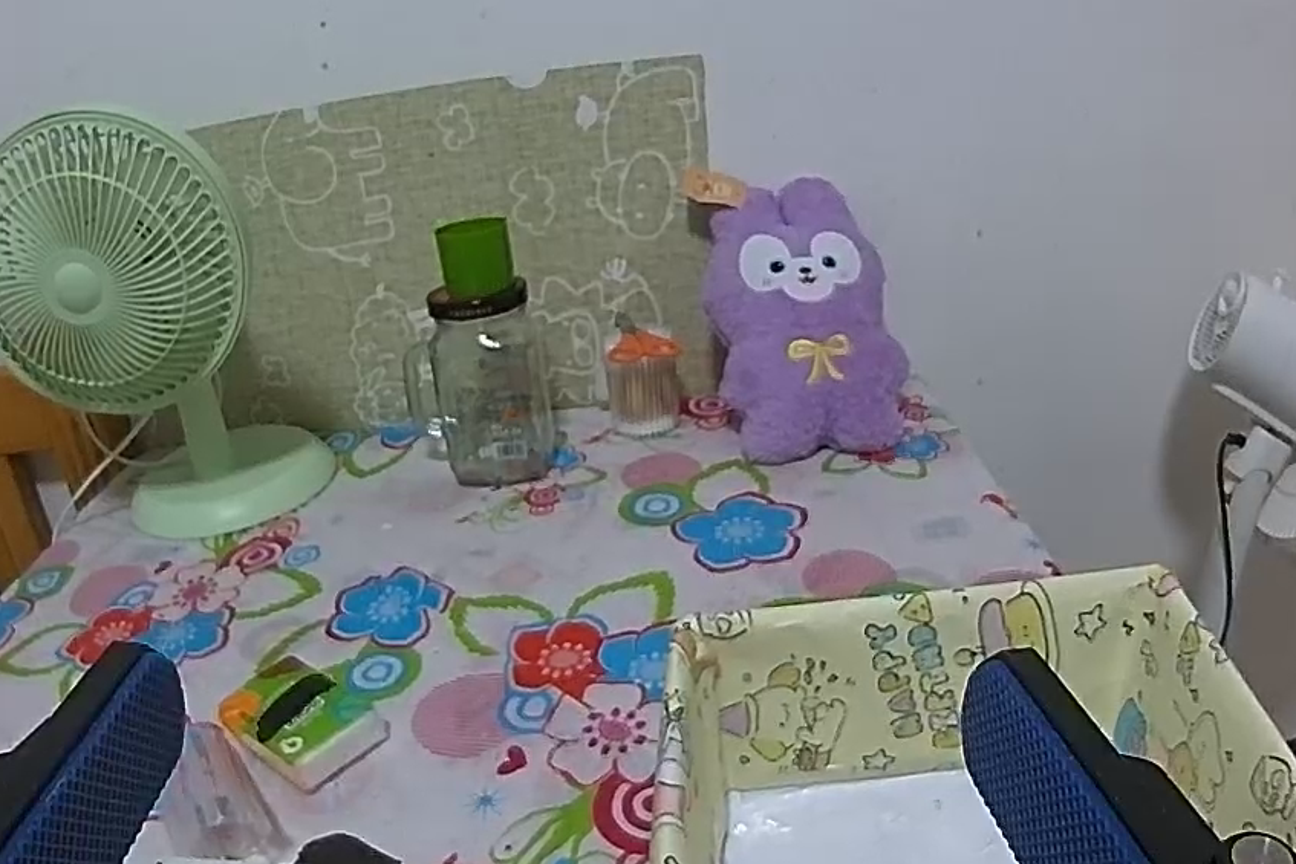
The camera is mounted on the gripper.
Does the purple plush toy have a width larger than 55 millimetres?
yes
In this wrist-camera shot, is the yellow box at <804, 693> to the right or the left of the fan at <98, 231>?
right
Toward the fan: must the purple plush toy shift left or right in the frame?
left
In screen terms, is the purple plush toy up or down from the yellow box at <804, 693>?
up
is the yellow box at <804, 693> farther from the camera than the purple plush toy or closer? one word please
closer
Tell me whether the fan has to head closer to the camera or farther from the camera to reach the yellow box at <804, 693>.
closer
